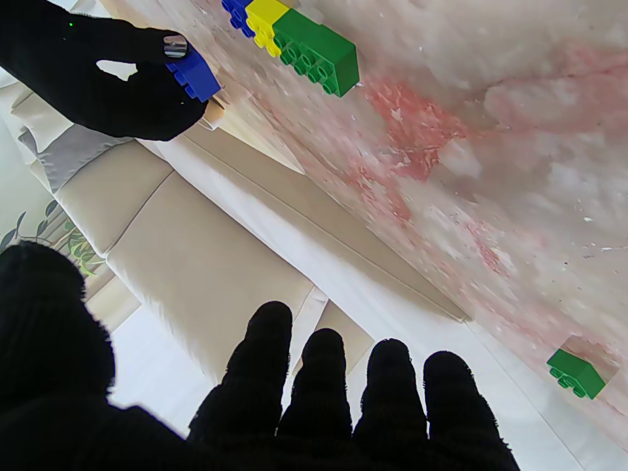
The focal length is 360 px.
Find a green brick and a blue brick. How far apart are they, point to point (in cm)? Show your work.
Green brick: at (321, 56), depth ≈ 22.5 cm
Blue brick: at (190, 69), depth ≈ 26.2 cm
Offset in the image plane ≈ 9.4 cm
Depth offset = 26.2 - 22.5 = 3.7 cm
Straight-line distance = √(offset in the image plane² + depth offset²) = √(9.4² + 3.7²) = 10.1 cm
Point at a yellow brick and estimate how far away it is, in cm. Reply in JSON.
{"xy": [260, 20], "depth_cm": 24.9}
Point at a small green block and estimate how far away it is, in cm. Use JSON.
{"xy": [574, 371], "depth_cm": 32.3}
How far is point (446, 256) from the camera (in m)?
0.390
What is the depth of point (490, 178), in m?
0.220
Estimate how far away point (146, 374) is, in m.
0.591
